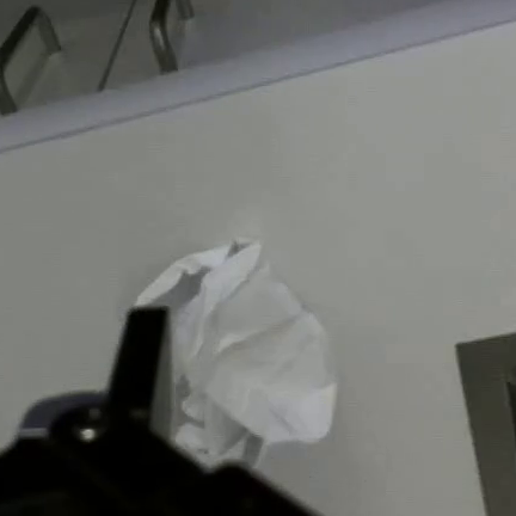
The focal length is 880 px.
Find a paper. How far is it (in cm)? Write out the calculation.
Location: (257, 386)
Edges: (212, 249), (265, 444)
Size in the image = √((265 − 212)² + (444 − 249)²) = 202 px
Actual size ≈ 7.4 cm
Depth = focal length × actual size / size in the image = 880 × 7.4 / 202 = 32.2 cm
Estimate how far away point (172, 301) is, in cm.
32.9
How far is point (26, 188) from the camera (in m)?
0.316
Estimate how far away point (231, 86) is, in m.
0.300
